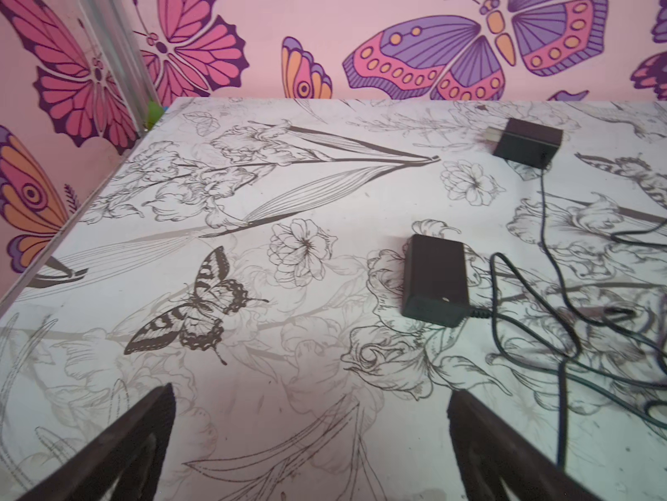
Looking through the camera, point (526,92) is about 15.8 in away.
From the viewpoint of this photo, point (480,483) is 3.3 in away.
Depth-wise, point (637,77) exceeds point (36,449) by 10.1 in.
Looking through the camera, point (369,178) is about 11.0 in away.
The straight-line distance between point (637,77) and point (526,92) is 4.9 in.
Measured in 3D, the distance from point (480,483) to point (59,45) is 18.7 in.
